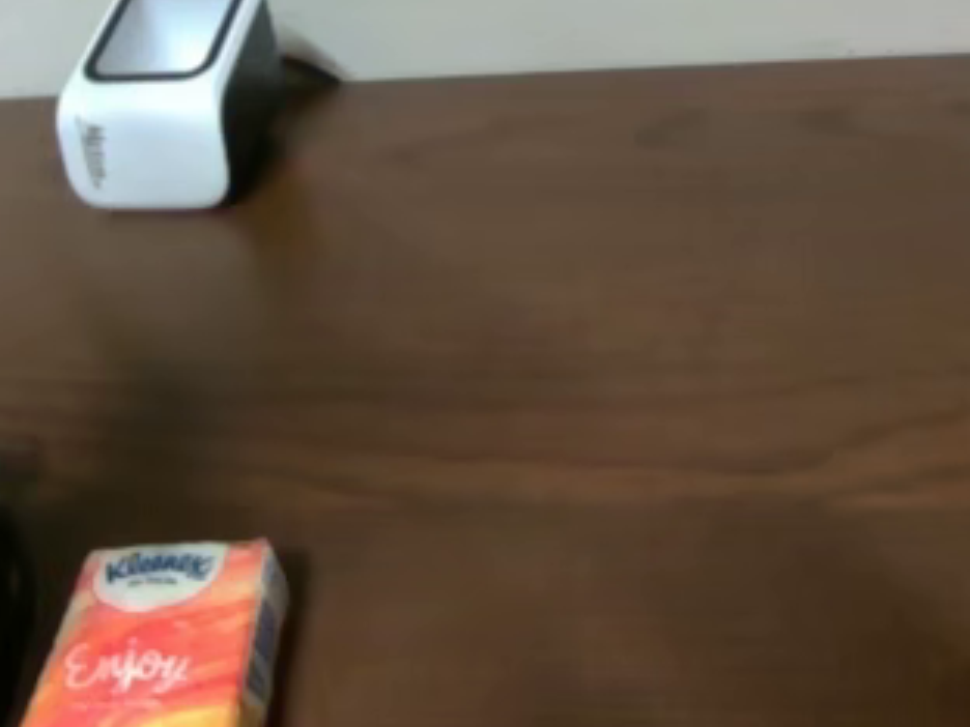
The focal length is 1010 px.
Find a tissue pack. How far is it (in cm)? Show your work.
Pixel: (147, 657)
Edge pixels: (48, 658), (275, 658)
Span in the image = 275 - 48 = 227 px
Real span ≈ 5.5 cm
Depth = focal length · real span / span in the image = 1010 · 5.5 / 227 = 24.5 cm
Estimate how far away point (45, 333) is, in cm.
42.0
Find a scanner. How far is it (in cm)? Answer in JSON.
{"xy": [166, 82], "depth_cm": 47.7}
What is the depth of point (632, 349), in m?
0.378
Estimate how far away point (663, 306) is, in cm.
39.9
